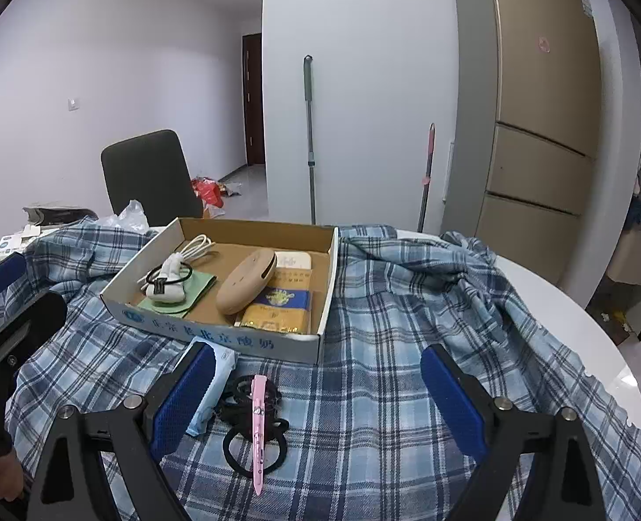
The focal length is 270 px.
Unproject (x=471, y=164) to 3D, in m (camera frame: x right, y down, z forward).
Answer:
(0.605, -0.388, 0.916)

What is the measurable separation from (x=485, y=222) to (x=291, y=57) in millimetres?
1122

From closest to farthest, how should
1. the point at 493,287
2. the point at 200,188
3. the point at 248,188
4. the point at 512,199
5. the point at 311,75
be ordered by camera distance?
1. the point at 493,287
2. the point at 512,199
3. the point at 311,75
4. the point at 200,188
5. the point at 248,188

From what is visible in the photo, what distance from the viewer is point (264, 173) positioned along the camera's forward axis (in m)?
3.540

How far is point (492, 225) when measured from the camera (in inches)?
32.80

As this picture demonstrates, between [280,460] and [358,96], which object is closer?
[280,460]

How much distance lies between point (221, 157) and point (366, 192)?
2.572 metres

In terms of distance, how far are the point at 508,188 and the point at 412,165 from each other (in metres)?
0.562

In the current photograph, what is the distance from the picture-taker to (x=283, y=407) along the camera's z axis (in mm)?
182

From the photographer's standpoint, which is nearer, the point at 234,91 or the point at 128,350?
the point at 128,350

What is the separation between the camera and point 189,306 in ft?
0.859

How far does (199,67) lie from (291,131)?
7.072 ft

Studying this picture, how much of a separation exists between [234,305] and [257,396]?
93 mm

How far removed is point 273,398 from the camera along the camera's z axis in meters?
0.174

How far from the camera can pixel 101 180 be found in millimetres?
1391

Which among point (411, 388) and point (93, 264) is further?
point (93, 264)

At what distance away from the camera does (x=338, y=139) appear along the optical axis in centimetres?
121.9

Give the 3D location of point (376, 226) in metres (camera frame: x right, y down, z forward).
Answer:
(0.093, -0.056, 0.438)

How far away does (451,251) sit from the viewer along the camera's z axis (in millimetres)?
284

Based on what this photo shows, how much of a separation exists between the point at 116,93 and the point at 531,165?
2.489m

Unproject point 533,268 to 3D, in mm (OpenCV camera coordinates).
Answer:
(894, 24, 873)

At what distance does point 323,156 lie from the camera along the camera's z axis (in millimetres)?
1274

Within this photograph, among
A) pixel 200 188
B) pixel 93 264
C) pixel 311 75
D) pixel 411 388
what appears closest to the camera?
pixel 411 388
